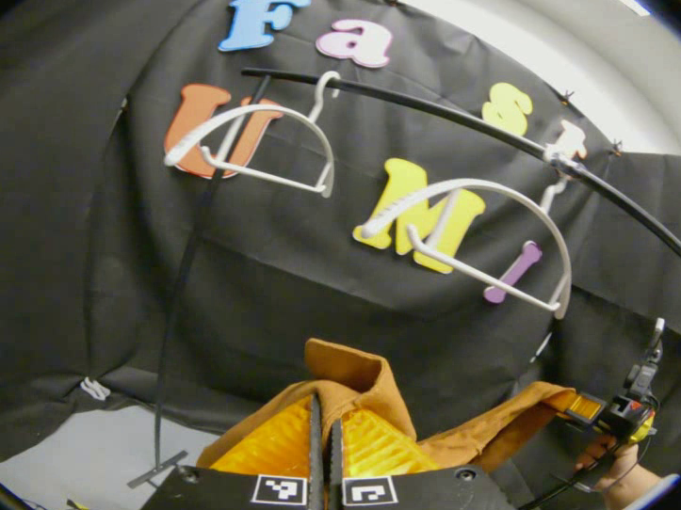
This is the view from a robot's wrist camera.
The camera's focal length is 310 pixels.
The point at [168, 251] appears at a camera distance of 75.2 centimetres.
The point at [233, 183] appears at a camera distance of 72.1 centimetres.
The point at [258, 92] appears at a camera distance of 36.2 centimetres.
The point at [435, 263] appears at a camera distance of 84.0 centimetres.
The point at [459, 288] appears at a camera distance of 87.0 centimetres.
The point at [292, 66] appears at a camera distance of 67.6 centimetres.
